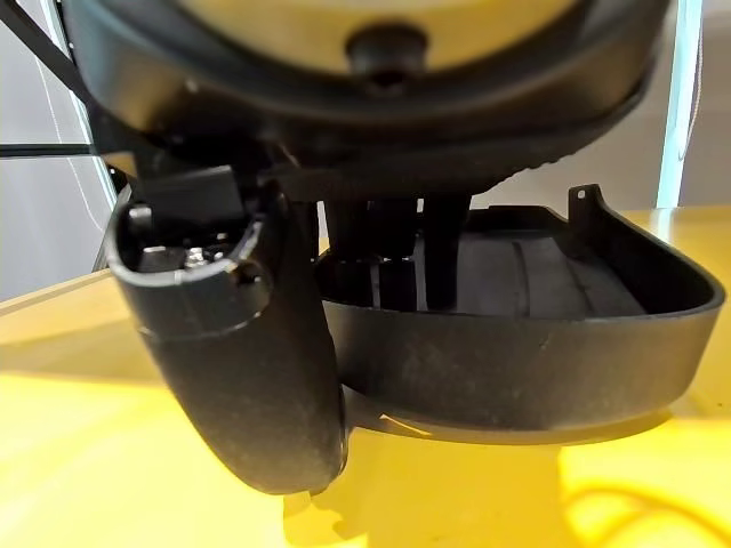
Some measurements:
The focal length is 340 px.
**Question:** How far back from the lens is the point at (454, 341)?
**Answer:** 11.5 cm

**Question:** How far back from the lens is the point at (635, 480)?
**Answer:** 11.2 cm

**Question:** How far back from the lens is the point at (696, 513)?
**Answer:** 10.0 cm

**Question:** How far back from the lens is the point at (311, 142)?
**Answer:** 5.5 cm

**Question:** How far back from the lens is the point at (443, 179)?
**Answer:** 6.6 cm

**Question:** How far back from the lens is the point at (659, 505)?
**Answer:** 10.4 cm

